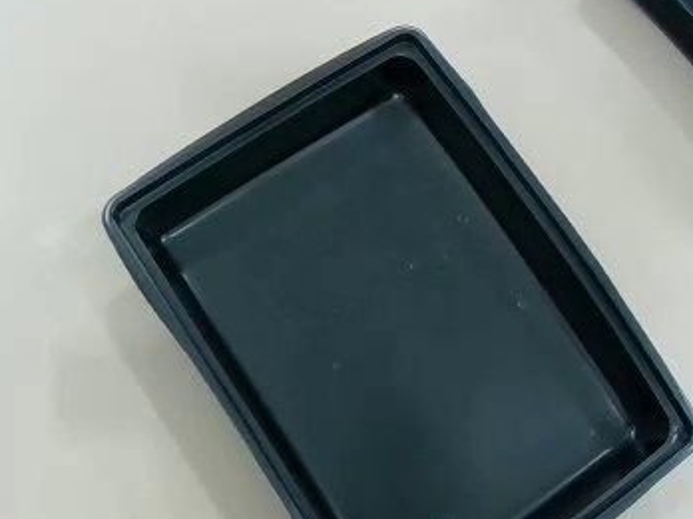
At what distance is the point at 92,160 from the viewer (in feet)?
0.881

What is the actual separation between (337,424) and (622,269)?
130 millimetres

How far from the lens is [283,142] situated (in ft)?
0.864

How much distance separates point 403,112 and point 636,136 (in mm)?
105

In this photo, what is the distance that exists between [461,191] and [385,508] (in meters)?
0.120

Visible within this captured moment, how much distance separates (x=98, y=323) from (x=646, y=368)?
198 millimetres

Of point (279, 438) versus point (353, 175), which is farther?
point (353, 175)

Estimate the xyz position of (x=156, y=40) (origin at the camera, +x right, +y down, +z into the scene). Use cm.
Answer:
(-7.7, -9.4, 28.7)

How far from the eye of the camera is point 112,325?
0.250 m

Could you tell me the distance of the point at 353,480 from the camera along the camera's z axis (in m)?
0.241

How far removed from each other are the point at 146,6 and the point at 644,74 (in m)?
0.222

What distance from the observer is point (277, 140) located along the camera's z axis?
0.261 m

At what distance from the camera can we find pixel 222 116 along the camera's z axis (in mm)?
279

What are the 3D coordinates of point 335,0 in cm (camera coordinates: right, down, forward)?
(-0.2, -11.2, 30.0)

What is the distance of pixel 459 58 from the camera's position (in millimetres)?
297

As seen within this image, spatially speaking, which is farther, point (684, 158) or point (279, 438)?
point (684, 158)

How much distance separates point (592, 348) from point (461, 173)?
82mm

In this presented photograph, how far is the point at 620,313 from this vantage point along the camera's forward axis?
243mm

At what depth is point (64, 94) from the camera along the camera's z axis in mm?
276

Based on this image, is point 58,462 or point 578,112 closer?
point 58,462

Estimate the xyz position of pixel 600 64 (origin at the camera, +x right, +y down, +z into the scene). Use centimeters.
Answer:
(11.6, -8.8, 30.4)
